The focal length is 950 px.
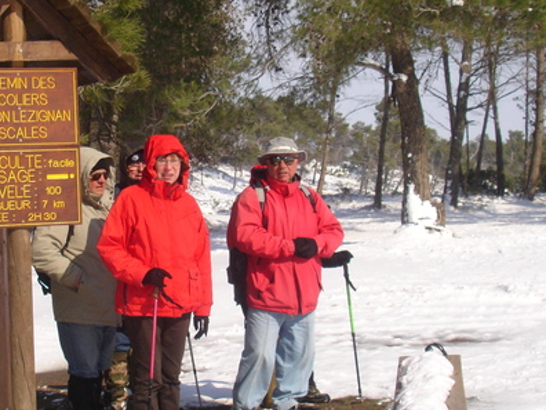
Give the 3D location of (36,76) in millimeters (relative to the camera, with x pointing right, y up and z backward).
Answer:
(-1121, 610, -4446)

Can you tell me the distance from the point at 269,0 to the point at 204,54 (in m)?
1.58

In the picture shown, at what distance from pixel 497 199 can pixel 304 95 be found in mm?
16255

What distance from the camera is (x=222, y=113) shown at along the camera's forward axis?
17.5m

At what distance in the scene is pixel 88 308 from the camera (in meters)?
5.27

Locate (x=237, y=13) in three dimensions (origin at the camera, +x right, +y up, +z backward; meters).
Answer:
(-0.70, 3.80, -18.97)

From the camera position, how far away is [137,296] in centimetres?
486

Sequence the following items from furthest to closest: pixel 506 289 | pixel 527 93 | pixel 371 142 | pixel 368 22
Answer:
pixel 371 142 → pixel 527 93 → pixel 368 22 → pixel 506 289

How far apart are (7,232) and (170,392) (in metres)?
1.23

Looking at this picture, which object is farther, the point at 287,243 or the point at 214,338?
the point at 214,338

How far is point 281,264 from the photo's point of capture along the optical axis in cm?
556

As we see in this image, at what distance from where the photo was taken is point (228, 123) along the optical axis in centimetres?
1826

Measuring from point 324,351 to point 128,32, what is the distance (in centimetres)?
357

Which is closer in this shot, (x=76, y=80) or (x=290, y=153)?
(x=76, y=80)

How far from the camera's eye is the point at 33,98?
4437 millimetres

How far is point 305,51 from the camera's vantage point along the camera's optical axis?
1624 centimetres

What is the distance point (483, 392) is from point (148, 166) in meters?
2.89

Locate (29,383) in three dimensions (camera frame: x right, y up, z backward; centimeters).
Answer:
(-117, -86, -452)

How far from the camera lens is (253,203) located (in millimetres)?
5550

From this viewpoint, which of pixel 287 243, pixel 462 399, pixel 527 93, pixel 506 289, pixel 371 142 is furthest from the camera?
pixel 371 142

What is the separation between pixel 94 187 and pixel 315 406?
2.19 m

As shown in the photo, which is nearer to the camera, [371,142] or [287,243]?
[287,243]

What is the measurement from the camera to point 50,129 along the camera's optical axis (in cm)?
446
